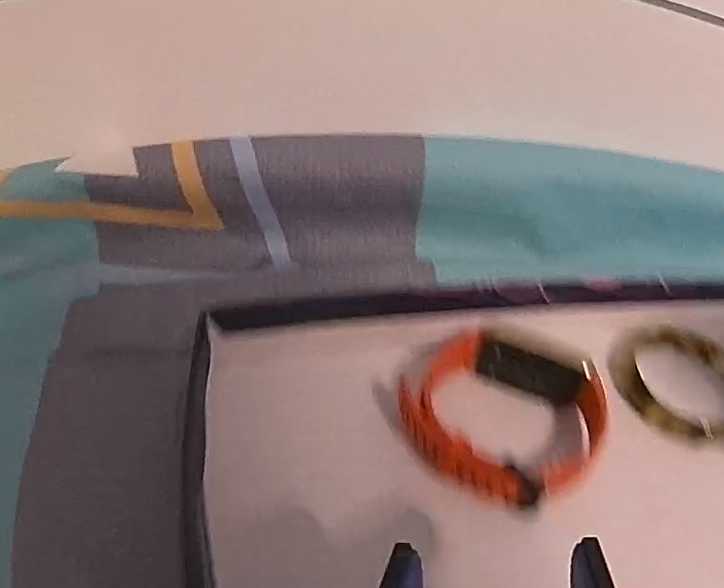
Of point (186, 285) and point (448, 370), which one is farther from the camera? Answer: Probably point (186, 285).
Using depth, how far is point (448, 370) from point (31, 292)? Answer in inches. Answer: Estimated: 8.5 in.
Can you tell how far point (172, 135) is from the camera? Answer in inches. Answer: Roughly 11.0 in from the viewpoint.
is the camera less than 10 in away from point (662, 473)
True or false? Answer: True.
